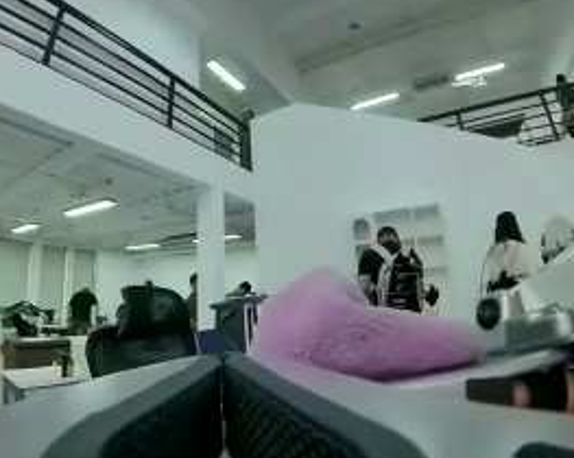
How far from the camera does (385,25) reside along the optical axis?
5.634m

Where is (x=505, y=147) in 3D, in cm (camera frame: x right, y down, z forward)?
(237.2, -82.6, 326.9)

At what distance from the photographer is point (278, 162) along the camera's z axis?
4314mm

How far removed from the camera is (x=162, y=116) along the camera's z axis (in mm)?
3314

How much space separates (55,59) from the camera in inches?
82.22

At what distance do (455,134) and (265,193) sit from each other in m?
2.393

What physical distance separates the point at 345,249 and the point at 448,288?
3.690 feet

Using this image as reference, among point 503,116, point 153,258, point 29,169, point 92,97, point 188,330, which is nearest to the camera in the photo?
point 188,330

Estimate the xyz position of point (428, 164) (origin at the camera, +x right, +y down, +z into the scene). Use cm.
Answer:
(155.6, -67.6, 349.9)

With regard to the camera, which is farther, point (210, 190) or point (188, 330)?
point (210, 190)

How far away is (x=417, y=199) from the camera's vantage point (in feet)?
11.385

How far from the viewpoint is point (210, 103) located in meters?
4.065

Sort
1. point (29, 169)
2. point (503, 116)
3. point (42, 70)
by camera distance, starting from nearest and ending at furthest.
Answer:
point (42, 70) → point (29, 169) → point (503, 116)

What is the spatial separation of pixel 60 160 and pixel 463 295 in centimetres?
426.5

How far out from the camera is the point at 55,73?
188.6 centimetres

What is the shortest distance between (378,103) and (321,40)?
245.1 cm

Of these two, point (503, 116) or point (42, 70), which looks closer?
point (42, 70)

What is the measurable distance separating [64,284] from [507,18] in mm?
10185

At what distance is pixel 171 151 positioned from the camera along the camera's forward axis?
3.012 m

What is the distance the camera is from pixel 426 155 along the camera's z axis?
3.528 m

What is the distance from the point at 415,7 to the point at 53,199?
705.8 centimetres

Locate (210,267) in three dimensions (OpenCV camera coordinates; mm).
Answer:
(-819, 423, 3484)

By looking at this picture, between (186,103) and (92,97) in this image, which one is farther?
(186,103)
